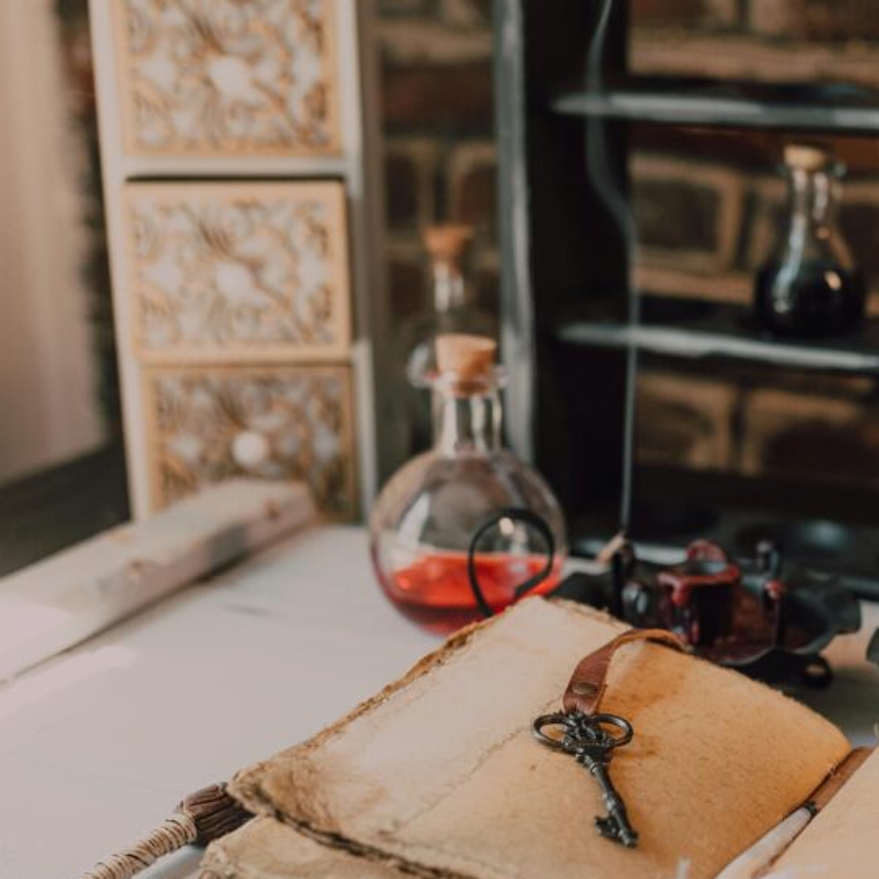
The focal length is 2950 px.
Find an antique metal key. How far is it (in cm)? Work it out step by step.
Pixel: (596, 727)
Edge pixels: (598, 833), (603, 645)
Size in pixels = √((603 − 598)² + (833 − 645)²) = 188 px
Physical size ≈ 5.6 cm
Distance from the camera = focal length × physical size ÷ size in pixels = 2950 × 5.6 ÷ 188 = 87.9 cm
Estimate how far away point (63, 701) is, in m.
1.011
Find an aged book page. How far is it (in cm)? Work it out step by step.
Pixel: (534, 796)
Edge pixels: (233, 786), (847, 752)
Size in pixels = √((847 − 233)² + (786 − 752)²) = 615 px
Physical size ≈ 18.0 cm
Distance from the camera = focal length × physical size ÷ size in pixels = 2950 × 18.0 ÷ 615 = 86.3 cm
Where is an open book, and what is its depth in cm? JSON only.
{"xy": [709, 768], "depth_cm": 88.7}
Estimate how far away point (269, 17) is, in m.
1.205
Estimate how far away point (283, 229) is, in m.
1.225
